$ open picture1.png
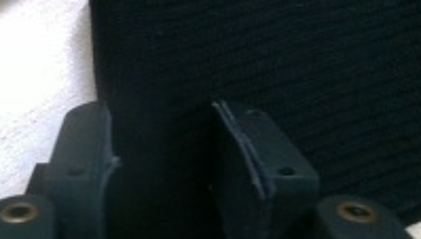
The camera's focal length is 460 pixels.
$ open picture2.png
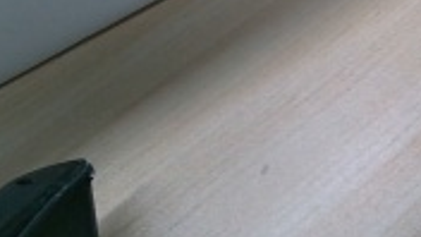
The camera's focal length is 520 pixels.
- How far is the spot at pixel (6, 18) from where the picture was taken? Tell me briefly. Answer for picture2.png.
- Roughly 11.2 centimetres from the viewpoint.
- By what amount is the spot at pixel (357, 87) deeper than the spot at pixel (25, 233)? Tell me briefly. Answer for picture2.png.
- 4.2 centimetres more distance.
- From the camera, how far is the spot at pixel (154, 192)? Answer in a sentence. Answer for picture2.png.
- The depth is 10.7 centimetres.
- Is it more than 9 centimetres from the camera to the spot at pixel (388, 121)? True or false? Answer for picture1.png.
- true
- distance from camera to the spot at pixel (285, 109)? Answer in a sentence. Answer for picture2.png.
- The camera is 11.2 centimetres from the spot at pixel (285, 109).
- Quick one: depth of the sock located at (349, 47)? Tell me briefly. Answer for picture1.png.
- Looks like 11.9 centimetres.
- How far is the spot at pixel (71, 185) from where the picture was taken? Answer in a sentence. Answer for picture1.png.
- The camera is 6.9 centimetres from the spot at pixel (71, 185).
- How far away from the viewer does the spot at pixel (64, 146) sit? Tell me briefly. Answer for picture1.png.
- Estimated at 7.8 centimetres.
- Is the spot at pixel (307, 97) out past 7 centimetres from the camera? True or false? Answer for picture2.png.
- true
